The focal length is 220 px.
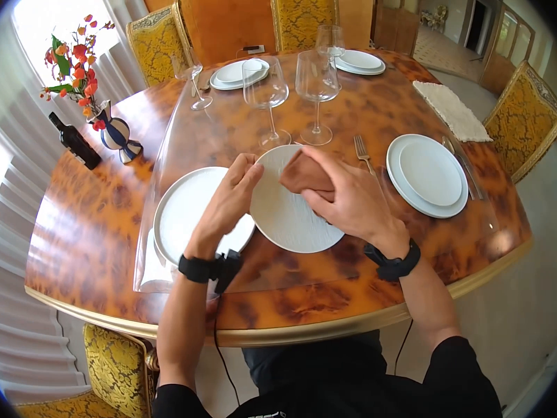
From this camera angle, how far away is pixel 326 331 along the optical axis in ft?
1.085

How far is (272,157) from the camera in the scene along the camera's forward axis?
339mm

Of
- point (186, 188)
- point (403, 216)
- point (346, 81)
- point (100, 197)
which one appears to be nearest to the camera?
point (403, 216)

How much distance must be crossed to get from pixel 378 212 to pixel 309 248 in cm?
11.2

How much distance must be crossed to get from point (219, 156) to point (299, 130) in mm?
211

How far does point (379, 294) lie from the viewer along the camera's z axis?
32.6cm

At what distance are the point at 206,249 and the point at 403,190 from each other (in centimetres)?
38.3

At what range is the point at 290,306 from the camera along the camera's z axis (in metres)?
0.336

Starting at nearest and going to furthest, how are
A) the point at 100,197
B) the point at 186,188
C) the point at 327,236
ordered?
the point at 327,236 < the point at 186,188 < the point at 100,197

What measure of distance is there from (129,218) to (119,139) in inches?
9.98

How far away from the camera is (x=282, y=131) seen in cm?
51.6

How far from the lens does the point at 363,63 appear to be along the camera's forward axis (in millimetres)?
624

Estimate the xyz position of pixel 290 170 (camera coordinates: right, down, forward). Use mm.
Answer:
(17, -53, 296)

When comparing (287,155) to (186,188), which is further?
(186,188)

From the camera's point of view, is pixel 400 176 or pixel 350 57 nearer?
pixel 400 176

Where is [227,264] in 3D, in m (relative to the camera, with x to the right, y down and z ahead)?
(-0.074, 0.081, 0.301)

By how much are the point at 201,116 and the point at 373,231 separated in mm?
615

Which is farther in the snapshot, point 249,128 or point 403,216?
point 249,128

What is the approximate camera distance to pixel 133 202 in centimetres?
48.0

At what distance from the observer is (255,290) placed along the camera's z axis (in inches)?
13.89

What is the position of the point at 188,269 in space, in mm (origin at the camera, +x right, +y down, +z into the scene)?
(-121, 82, 264)

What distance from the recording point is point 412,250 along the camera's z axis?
0.810ft

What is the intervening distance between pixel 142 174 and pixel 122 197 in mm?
89
